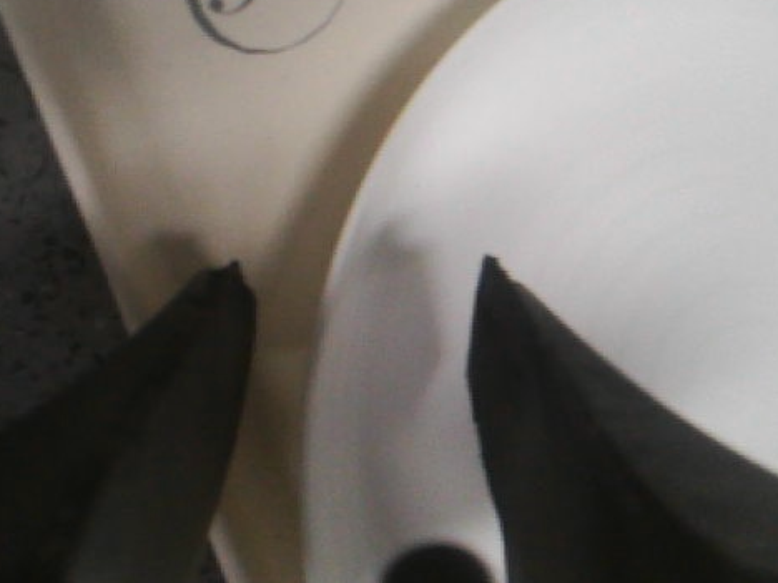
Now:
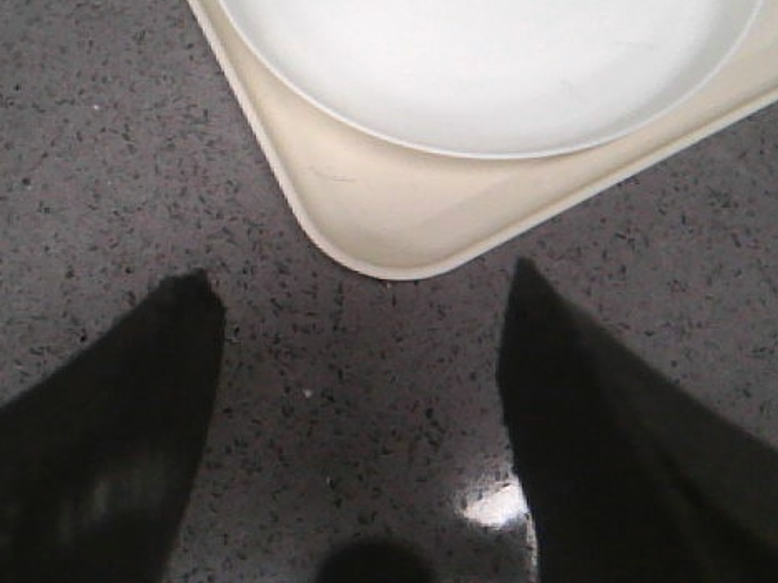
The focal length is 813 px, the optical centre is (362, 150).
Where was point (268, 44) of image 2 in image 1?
out of view
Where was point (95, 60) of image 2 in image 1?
out of view
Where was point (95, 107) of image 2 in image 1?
out of view
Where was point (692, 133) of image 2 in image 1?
out of view
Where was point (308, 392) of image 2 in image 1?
out of view
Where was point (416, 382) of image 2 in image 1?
out of view
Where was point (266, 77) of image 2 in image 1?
out of view
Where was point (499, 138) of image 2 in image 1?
out of view
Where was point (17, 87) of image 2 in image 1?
out of view
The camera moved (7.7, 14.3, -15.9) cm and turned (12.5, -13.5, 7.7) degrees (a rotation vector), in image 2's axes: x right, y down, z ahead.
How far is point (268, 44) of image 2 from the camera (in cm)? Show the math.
Same point in image 1: out of view, so can't triangulate
Estimated depth ≈ 25.7 cm
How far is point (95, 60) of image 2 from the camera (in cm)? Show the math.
Same point in image 1: out of view, so can't triangulate
Estimated depth ≈ 26.5 cm
